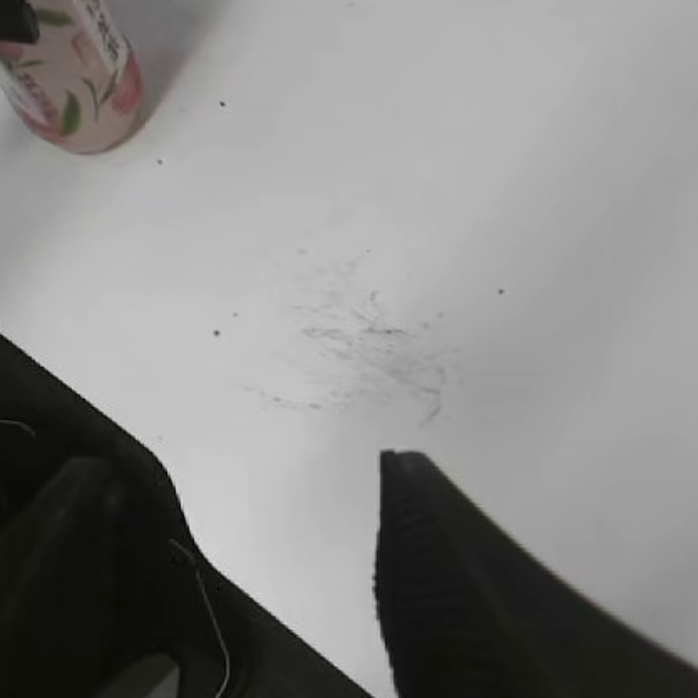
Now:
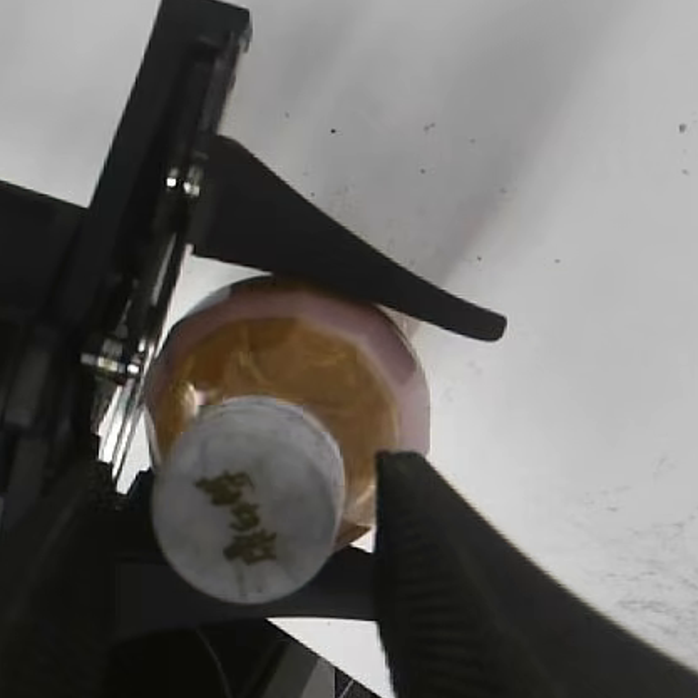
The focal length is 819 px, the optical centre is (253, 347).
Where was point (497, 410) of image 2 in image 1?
[219, 176]
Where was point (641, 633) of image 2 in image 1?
[321, 357]
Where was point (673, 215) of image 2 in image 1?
[347, 37]
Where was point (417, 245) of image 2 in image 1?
[167, 52]
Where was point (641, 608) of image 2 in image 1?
[322, 335]
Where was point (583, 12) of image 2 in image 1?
out of view
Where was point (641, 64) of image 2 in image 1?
out of view
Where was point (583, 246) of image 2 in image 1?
[285, 57]
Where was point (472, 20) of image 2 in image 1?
out of view
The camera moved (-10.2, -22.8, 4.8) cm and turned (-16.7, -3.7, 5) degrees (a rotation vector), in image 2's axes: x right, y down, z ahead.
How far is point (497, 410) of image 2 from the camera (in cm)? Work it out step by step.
Same point in image 1: (219, 176)
Lens distortion: small
With the camera's turn undone = (219, 176) rotated by (16.7, 3.7, -5) degrees = (244, -95)
Disparity in y = -95 - 410 = -505 px
Pixels from centre = -95 - 347 = -442 px
Depth = (focal length * move down - pixels from centre * move ahead) / disparity = (819 * (-22.8) - (-442) * 4.8) / (-505) = (-18673.2 - (-2121.6)) / (-505) = -16551.6 / (-505) = 32.8 cm
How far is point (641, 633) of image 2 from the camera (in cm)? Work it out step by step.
Same point in image 1: (321, 357)
Lens distortion: small
With the camera's turn undone = (321, 357) rotated by (16.7, 3.7, -5) degrees = (369, 103)
Disparity in y = 103 - 633 = -530 px
Pixels from centre = 103 - 347 = -244 px
Depth = (focal length * move down - pixels from centre * move ahead) / disparity = (819 * (-22.8) - (-244) * 4.8) / (-530) = (-18673.2 - (-1171.2)) / (-530) = -17502 / (-530) = 33.0 cm
